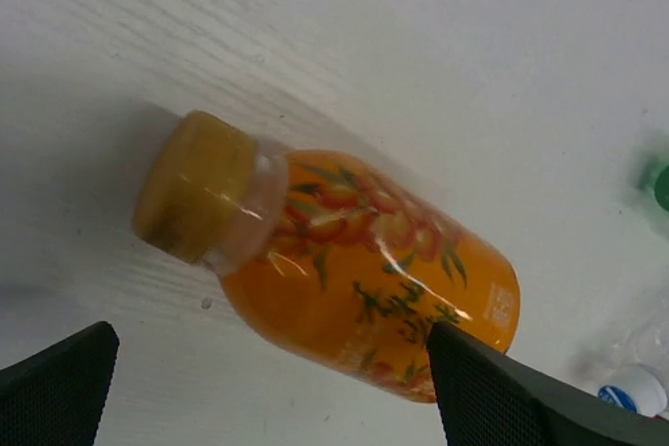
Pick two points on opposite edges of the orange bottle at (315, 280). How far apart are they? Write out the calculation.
Physical size ~ 5.7 cm
Edge pixels: (276, 343), (381, 174)
Size in the image = sqrt((381 - 276)**2 + (343 - 174)**2) = 199 px
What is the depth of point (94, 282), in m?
0.168
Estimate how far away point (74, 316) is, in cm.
16.9
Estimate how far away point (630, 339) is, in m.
0.352
